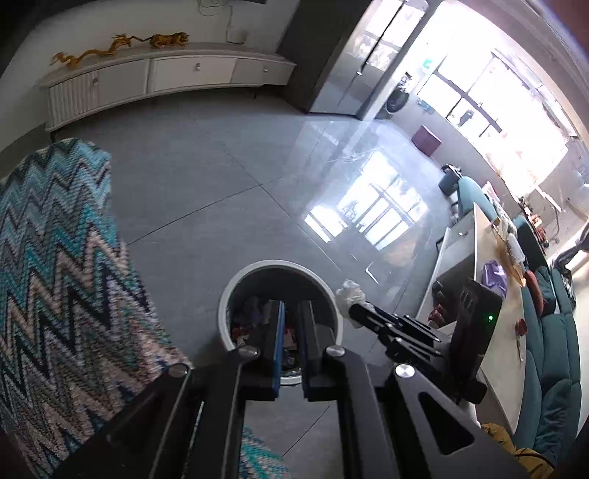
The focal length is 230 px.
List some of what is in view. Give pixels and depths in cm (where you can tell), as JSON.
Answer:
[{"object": "desk", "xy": [485, 238], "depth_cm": 78.4}, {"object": "zigzag-cloth table", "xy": [55, 276]}]

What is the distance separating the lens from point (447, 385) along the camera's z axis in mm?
133

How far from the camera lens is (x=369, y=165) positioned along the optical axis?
155.8cm

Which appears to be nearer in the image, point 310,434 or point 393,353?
point 393,353

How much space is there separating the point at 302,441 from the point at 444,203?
237.1cm

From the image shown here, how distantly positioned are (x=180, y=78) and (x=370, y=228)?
1.415m

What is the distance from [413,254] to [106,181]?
134.8 centimetres

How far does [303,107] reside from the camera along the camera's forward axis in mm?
1625

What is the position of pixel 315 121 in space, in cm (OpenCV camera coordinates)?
(19.6, -104.8, 164.5)

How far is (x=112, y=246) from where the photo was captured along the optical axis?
0.168 metres

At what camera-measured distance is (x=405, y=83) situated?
7.285 feet

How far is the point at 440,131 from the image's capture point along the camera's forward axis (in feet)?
8.784

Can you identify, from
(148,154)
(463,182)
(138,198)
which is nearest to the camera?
(138,198)

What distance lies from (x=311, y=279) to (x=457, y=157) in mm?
3756

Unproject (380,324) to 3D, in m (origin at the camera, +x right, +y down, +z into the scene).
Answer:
(0.093, 0.079, 0.213)

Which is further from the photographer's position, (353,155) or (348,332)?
(353,155)

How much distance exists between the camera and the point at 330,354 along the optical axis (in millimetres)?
75

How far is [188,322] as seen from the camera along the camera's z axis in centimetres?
56.0
